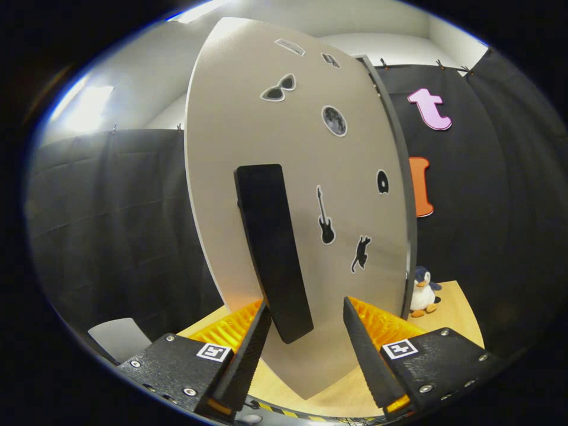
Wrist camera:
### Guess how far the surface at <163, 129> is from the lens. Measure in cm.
100.7

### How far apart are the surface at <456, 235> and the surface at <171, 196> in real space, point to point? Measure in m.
1.538

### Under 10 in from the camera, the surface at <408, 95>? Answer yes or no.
no

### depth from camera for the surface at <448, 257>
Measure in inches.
25.0

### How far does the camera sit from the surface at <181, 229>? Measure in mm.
1078

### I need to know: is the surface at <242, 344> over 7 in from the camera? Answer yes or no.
no

